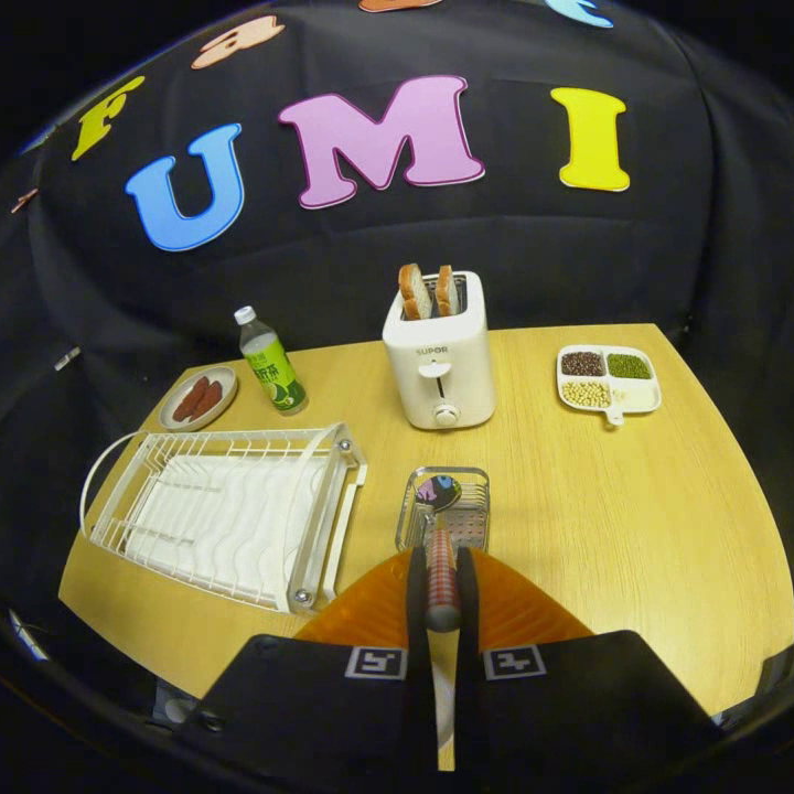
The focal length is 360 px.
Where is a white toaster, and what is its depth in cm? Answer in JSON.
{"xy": [439, 349], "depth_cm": 37.0}
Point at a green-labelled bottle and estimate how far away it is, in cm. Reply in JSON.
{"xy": [263, 349], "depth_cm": 44.9}
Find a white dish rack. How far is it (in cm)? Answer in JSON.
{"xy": [223, 503], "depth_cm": 39.9}
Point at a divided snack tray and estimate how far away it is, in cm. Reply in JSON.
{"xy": [600, 393], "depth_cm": 44.6}
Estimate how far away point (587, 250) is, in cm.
60.6
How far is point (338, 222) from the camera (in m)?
0.550
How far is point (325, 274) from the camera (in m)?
0.625
